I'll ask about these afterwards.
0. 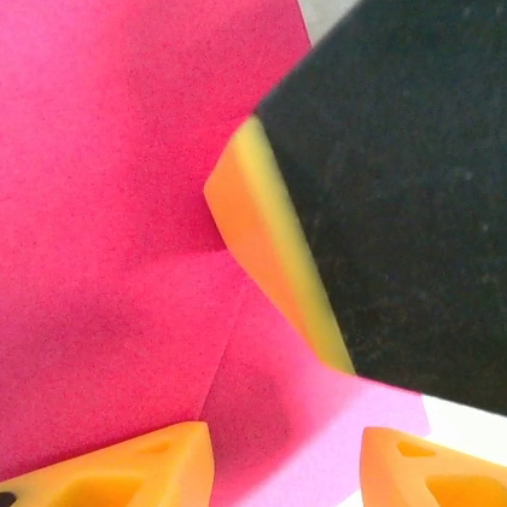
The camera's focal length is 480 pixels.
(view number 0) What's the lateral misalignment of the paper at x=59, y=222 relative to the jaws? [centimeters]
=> left by 3.6 centimeters
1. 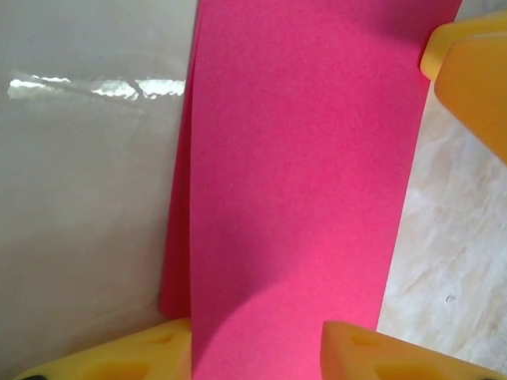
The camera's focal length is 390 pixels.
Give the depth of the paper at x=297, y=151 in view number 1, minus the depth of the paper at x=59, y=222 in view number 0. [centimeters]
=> 2.8 centimeters
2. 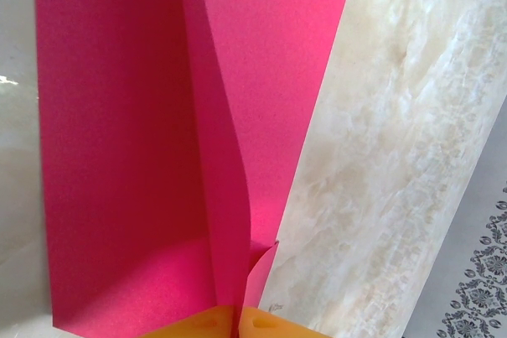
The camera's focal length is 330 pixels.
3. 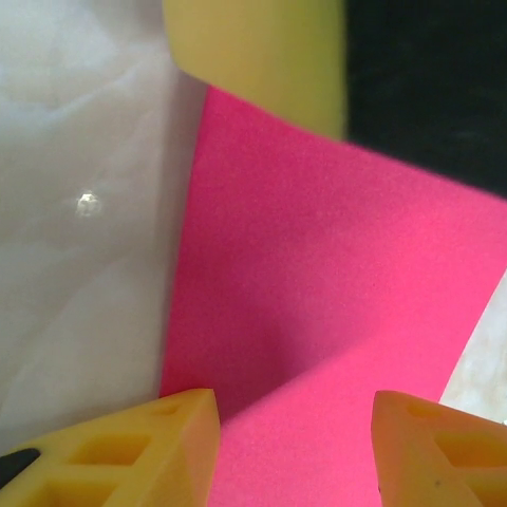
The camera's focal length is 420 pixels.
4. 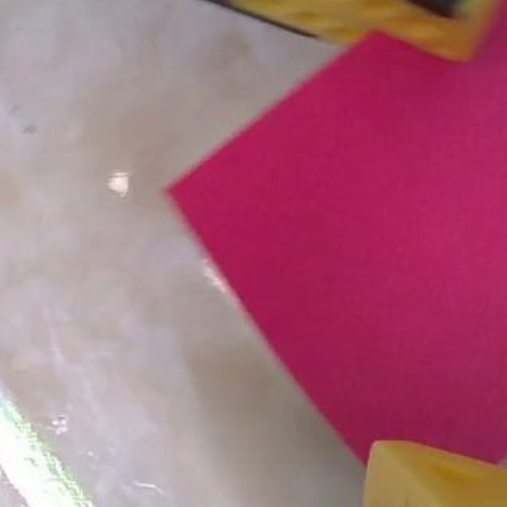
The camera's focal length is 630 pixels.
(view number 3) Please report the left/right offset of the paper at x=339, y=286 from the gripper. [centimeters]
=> right by 1.2 centimeters
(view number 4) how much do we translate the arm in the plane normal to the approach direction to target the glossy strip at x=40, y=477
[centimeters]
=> left by 3.6 centimeters / down by 6.5 centimeters
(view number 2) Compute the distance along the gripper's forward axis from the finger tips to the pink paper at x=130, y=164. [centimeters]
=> about 1.2 centimeters
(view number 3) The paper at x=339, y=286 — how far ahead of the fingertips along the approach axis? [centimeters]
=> about 2.7 centimeters
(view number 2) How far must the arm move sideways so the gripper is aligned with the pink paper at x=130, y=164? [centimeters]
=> left by 2.8 centimeters
